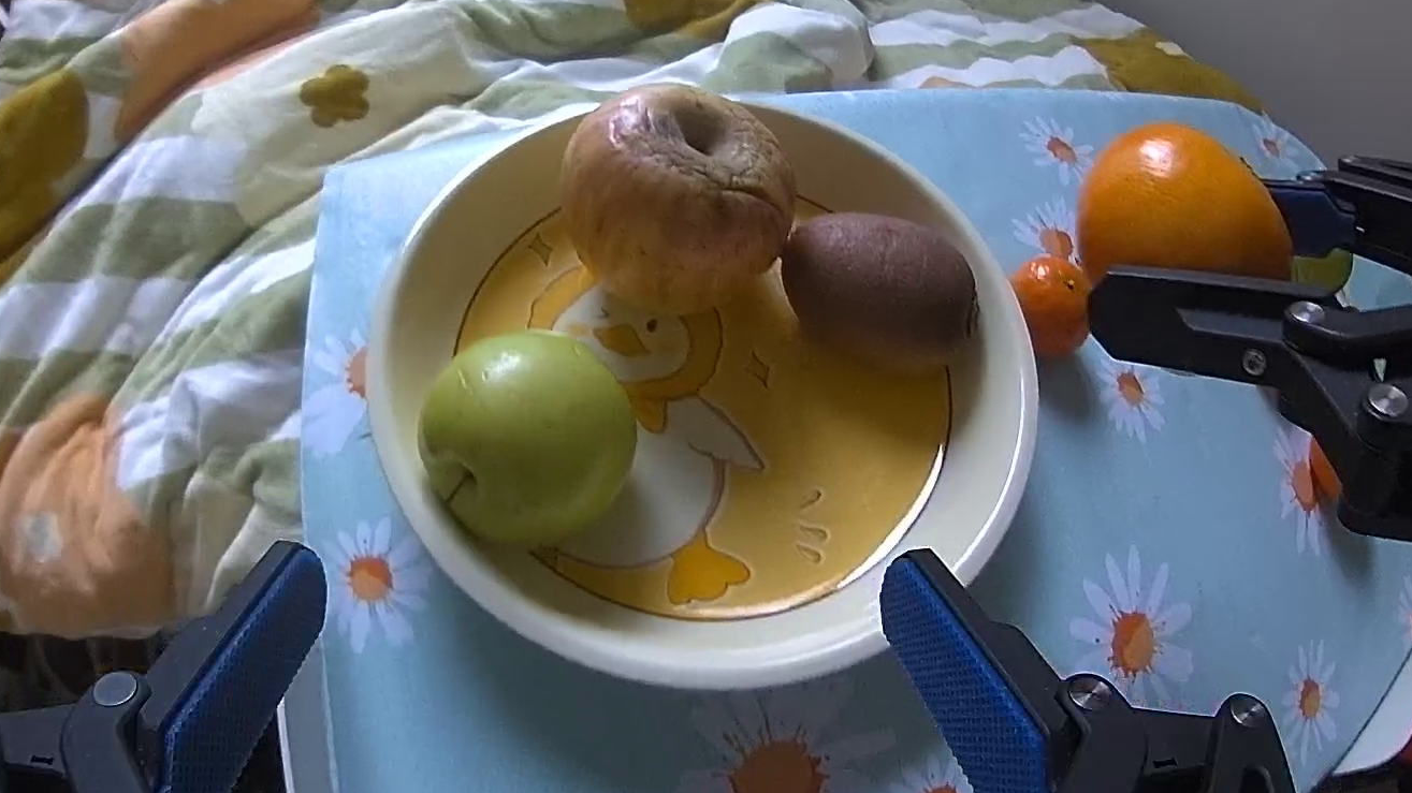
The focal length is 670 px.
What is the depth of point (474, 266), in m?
0.221
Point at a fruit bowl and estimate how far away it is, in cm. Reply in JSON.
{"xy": [786, 466], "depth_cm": 19.1}
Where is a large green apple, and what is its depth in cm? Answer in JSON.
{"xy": [524, 423], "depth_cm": 15.1}
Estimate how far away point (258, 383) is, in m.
0.393
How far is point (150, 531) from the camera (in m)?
0.386
